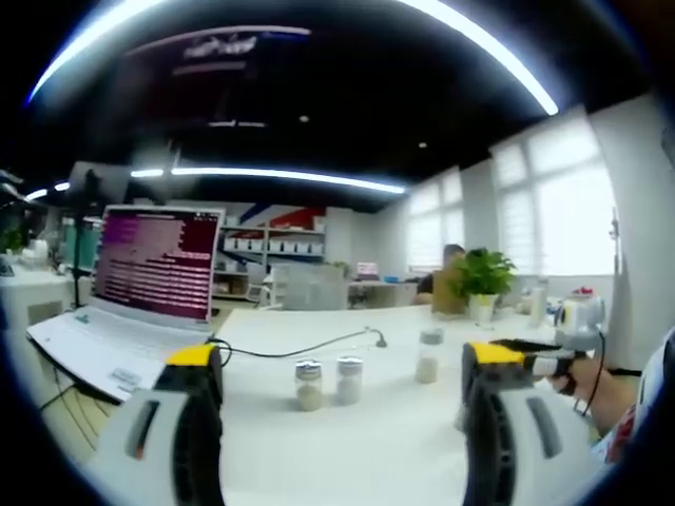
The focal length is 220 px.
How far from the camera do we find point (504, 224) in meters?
2.249

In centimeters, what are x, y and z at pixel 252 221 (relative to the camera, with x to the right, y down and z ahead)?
(-227.4, -71.1, 517.1)

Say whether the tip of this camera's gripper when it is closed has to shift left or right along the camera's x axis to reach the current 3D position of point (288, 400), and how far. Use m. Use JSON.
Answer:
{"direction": "left", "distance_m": 0.101}

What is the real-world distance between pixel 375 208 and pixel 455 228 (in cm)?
306.3

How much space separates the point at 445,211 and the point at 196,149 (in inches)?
170.29

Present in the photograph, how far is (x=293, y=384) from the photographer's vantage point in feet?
1.316

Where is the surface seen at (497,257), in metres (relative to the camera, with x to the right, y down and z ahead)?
(0.784, 0.038, 0.918)

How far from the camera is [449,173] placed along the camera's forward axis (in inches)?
129.26

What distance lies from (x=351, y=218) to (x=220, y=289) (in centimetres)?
381.8

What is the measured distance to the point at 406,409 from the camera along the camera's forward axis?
312 mm

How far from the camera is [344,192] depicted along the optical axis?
5.266 meters

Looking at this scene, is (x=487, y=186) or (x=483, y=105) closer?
(x=483, y=105)

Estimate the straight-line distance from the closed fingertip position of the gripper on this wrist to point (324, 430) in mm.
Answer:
269

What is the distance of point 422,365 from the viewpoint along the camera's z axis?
1.369 feet

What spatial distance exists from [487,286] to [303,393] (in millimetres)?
979

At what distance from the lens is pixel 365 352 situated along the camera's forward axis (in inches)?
24.03

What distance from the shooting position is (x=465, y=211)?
9.743ft

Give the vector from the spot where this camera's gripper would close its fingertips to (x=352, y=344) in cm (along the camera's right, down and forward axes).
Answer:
(3.5, 26.0, 55.6)

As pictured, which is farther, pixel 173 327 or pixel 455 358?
pixel 455 358

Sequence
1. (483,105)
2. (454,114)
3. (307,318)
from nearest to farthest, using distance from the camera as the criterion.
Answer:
(307,318), (483,105), (454,114)

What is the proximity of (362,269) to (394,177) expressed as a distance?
1937mm

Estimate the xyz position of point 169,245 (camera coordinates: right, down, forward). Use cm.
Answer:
(-35.0, -1.0, 34.1)

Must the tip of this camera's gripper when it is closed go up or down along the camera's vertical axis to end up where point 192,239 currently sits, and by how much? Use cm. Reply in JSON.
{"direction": "up", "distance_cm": 7.1}

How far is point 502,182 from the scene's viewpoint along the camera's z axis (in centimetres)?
224.1

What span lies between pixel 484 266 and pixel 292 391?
3.306ft

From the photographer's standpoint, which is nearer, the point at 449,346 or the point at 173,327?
the point at 173,327

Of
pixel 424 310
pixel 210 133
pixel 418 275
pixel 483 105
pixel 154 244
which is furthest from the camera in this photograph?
pixel 418 275
